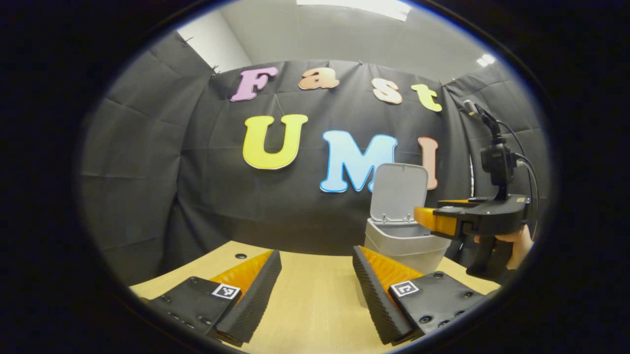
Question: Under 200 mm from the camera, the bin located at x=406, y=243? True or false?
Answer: False

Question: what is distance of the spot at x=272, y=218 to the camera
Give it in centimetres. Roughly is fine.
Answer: 74 cm from the camera.

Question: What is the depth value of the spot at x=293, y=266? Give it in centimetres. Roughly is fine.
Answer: 61 cm.

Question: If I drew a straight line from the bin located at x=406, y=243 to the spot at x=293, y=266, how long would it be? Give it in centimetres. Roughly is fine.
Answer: Straight line: 52 cm.

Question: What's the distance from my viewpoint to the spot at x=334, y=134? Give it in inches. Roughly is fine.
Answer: Around 30 in.

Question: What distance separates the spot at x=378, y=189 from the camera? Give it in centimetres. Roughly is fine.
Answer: I'd estimate 47 cm.

